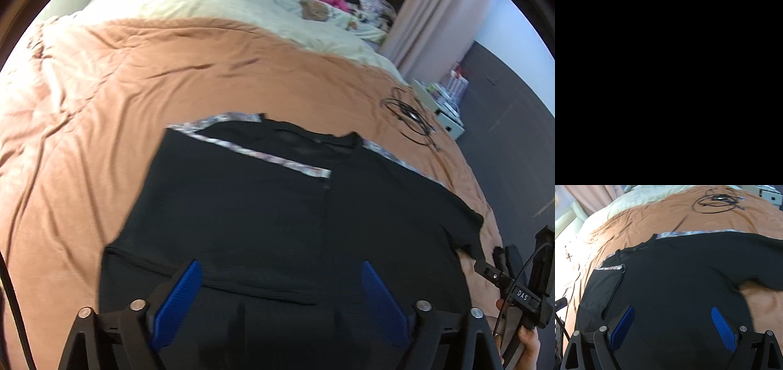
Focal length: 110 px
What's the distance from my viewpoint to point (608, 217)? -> 68.0 centimetres
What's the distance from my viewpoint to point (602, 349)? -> 4.1 centimetres
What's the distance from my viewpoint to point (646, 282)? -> 24.9 centimetres
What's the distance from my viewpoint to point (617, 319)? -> 7.5 centimetres
